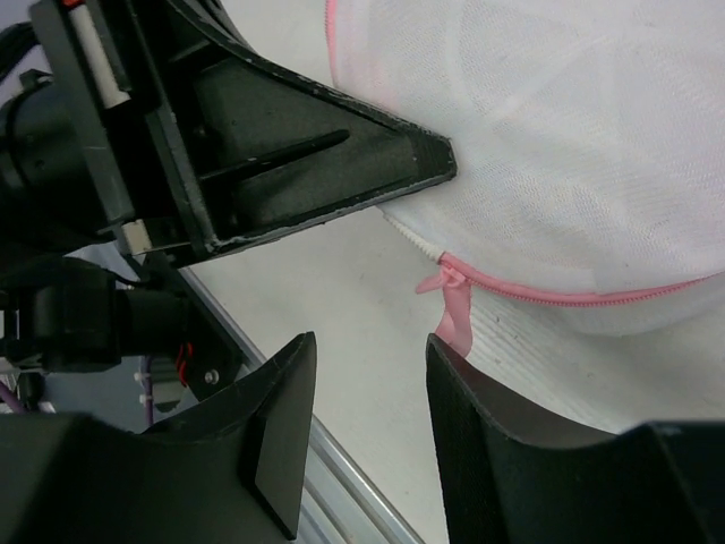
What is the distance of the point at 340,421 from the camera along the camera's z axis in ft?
1.067

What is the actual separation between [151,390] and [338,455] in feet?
0.860

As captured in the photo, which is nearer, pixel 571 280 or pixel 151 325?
pixel 571 280

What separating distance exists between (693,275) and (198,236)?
139 mm

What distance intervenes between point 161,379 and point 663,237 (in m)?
0.471

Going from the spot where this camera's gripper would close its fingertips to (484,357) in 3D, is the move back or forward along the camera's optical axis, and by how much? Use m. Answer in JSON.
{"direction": "forward", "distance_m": 0.112}

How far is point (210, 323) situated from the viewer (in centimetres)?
41.0

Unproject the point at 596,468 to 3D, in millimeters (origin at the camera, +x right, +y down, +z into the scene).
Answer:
(21, 18, 41)

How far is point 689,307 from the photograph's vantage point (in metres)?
0.200

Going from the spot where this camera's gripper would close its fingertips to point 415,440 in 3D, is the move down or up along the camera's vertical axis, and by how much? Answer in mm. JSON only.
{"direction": "down", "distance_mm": 86}

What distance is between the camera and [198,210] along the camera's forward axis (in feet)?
0.448

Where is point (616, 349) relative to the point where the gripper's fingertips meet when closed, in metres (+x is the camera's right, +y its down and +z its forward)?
(0.123, 0.017, 0.070)

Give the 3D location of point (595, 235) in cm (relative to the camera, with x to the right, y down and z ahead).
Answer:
(6.2, -1.2, 12.2)

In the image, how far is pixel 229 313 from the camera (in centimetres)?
41.7

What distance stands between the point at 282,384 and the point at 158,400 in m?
0.437

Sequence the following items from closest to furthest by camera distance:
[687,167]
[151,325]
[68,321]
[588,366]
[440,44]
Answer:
[687,167] → [440,44] → [588,366] → [68,321] → [151,325]

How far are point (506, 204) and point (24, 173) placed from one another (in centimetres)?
15.4

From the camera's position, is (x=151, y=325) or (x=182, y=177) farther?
(x=151, y=325)

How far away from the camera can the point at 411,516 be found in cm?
28.4

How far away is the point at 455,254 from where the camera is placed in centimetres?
14.4

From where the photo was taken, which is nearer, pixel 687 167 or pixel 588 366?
pixel 687 167

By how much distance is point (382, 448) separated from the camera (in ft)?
0.989

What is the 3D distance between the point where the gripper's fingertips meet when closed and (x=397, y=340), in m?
0.153

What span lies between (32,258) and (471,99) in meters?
0.171

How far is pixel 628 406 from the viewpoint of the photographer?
21.4 cm

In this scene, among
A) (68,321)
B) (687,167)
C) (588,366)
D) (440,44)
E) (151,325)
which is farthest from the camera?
(151,325)

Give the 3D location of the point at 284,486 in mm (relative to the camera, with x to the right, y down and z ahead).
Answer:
(-19, 45, 96)
